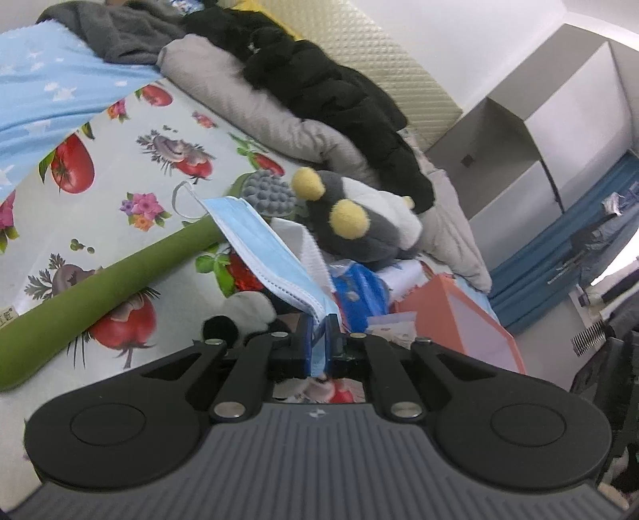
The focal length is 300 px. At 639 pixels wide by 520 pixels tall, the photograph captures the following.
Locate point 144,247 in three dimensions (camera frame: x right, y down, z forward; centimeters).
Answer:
(-17.6, -0.5, 26.7)

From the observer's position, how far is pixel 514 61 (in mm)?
1542

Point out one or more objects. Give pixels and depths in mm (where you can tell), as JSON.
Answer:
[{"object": "grey pillow", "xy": [260, 108], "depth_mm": 566}, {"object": "blue face mask", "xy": [262, 250]}, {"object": "bedsheet", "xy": [120, 160], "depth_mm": 295}, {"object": "long green massage stick", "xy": [100, 284], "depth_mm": 188}, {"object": "black jacket", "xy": [332, 100], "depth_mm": 622}]

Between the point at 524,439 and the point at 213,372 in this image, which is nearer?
the point at 524,439

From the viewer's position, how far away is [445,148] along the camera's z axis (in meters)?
2.031

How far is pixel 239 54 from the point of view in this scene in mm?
607

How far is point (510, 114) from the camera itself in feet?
5.040

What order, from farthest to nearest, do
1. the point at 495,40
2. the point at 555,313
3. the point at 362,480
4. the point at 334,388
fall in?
the point at 555,313 → the point at 495,40 → the point at 334,388 → the point at 362,480

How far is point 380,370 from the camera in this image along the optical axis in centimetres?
7.7

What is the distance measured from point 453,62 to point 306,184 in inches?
76.52

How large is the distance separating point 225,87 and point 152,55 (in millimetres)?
194

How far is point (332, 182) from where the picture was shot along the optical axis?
1.526ft

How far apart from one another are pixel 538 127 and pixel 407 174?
154.4 cm

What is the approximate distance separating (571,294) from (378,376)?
2.662m

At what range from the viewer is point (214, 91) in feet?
1.680

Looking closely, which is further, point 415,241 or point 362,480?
point 415,241

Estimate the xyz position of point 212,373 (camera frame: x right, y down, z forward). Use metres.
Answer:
(-0.031, 0.035, 0.078)

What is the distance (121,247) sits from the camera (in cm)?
24.6
